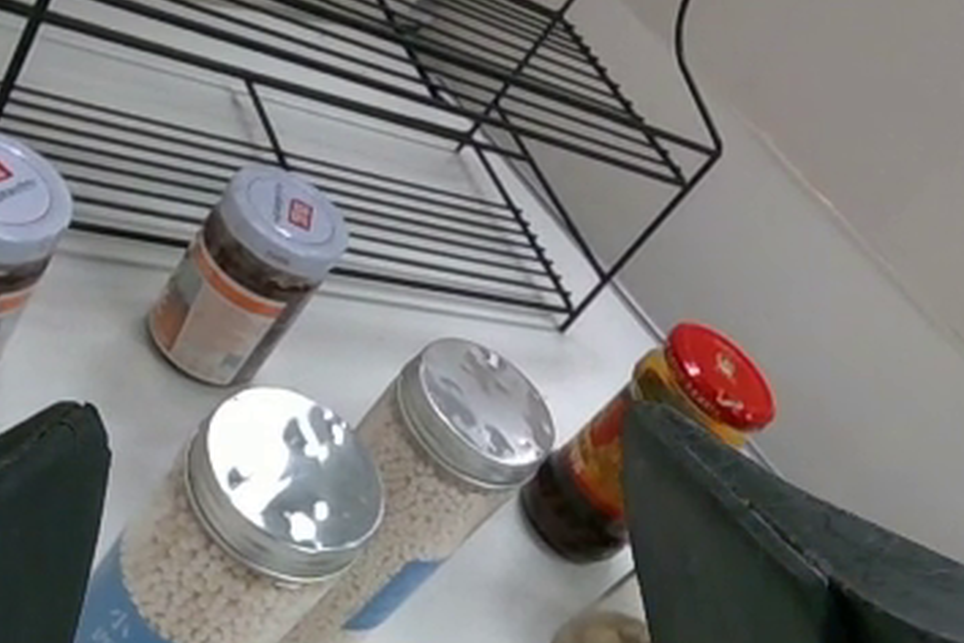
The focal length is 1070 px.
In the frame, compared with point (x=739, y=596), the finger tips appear higher.
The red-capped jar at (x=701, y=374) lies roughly 395 mm from the fingertips.
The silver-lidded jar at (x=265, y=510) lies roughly 137 mm from the fingertips.
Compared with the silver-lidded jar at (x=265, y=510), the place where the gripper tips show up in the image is higher.
